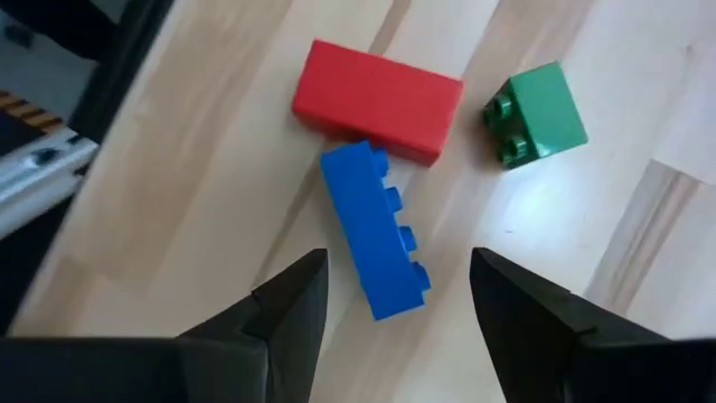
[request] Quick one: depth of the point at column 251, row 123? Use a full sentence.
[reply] The z-distance from the camera to the point at column 251, row 123 is 6.9 inches.
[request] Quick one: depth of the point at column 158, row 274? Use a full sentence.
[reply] The z-distance from the camera to the point at column 158, row 274 is 6.9 inches.
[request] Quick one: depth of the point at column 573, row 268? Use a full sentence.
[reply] The z-distance from the camera to the point at column 573, row 268 is 6.3 inches.
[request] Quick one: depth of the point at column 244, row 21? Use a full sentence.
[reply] The z-distance from the camera to the point at column 244, row 21 is 7.0 inches.
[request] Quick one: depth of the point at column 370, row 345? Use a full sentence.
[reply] The z-distance from the camera to the point at column 370, row 345 is 6.5 inches.
